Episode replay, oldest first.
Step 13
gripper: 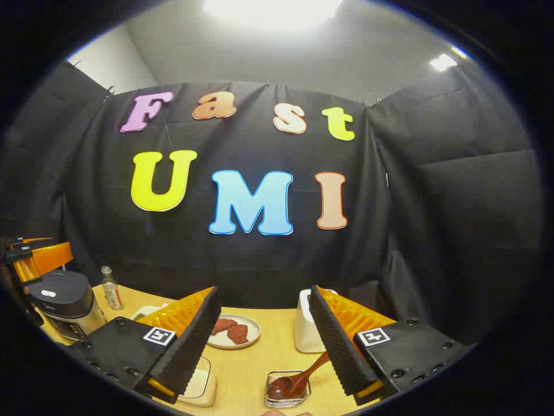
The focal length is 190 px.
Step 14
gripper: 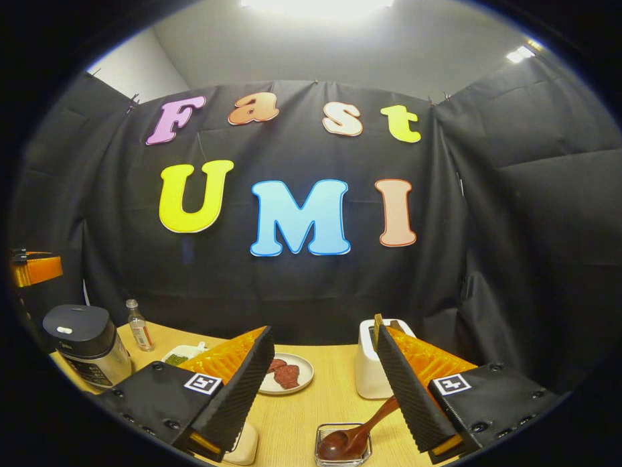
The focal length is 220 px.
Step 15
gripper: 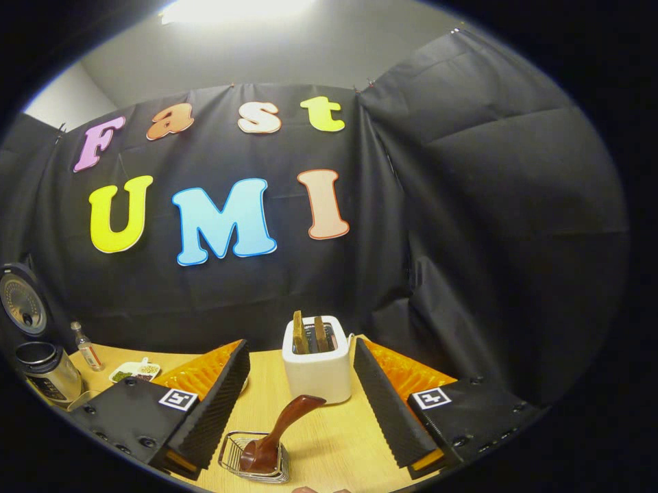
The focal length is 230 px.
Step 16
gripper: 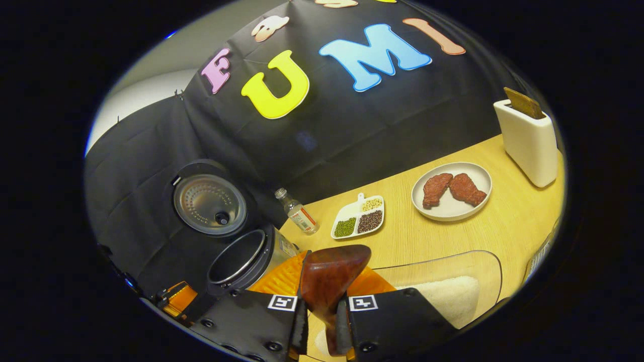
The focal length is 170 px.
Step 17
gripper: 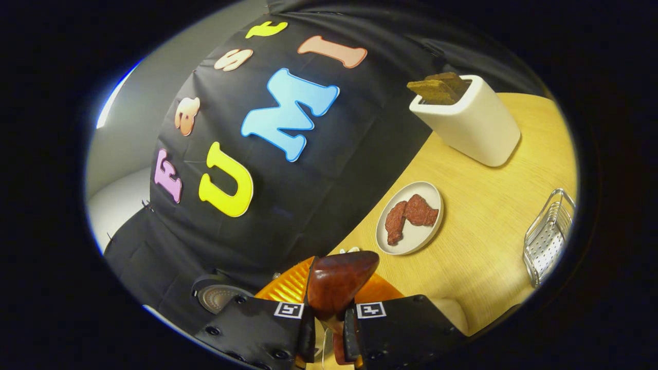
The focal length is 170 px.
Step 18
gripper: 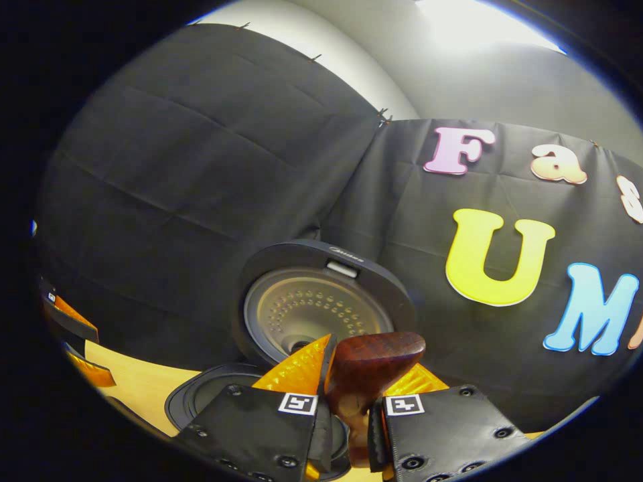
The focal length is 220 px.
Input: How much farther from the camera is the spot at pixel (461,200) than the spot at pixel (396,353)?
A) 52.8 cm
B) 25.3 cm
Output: A) 52.8 cm
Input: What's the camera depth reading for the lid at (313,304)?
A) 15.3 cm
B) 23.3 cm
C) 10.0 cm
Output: B) 23.3 cm
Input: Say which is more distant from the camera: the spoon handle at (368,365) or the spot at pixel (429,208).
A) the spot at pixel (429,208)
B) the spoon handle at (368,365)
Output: A) the spot at pixel (429,208)
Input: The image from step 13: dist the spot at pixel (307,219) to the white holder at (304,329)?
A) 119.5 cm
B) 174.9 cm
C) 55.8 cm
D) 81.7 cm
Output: C) 55.8 cm
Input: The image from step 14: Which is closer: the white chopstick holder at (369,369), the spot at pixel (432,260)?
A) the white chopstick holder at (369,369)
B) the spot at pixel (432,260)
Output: A) the white chopstick holder at (369,369)
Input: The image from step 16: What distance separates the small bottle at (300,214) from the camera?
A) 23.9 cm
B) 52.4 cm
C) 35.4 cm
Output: B) 52.4 cm
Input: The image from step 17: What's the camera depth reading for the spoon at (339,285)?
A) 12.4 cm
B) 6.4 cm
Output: B) 6.4 cm
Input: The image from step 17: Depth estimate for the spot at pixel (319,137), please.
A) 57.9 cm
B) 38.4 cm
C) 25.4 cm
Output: A) 57.9 cm
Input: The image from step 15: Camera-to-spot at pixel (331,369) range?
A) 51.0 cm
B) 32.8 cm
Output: B) 32.8 cm
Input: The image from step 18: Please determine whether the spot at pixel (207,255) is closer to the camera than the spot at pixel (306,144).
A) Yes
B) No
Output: A) Yes
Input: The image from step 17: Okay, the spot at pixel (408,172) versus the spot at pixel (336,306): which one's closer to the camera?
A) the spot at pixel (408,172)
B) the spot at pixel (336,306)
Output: B) the spot at pixel (336,306)
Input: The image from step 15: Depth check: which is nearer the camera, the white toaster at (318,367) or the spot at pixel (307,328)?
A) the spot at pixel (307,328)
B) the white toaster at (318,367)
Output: B) the white toaster at (318,367)
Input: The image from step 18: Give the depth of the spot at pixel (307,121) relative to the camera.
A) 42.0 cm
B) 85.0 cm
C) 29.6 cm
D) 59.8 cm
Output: B) 85.0 cm
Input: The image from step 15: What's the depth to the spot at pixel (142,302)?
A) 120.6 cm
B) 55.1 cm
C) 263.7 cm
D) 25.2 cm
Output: B) 55.1 cm
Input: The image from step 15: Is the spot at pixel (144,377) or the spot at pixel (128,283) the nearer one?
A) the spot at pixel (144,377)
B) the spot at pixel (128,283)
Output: A) the spot at pixel (144,377)
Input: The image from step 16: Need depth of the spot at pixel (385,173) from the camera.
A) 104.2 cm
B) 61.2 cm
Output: B) 61.2 cm
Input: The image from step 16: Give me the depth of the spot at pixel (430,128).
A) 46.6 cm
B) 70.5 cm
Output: A) 46.6 cm
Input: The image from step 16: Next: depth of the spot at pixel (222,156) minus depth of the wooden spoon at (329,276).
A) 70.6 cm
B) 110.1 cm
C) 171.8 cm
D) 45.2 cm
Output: A) 70.6 cm
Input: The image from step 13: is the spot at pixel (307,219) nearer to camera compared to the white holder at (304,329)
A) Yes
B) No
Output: B) No
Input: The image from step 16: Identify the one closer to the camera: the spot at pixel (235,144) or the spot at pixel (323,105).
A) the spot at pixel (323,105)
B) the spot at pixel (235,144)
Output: A) the spot at pixel (323,105)
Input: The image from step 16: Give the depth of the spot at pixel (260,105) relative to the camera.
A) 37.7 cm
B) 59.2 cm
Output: B) 59.2 cm
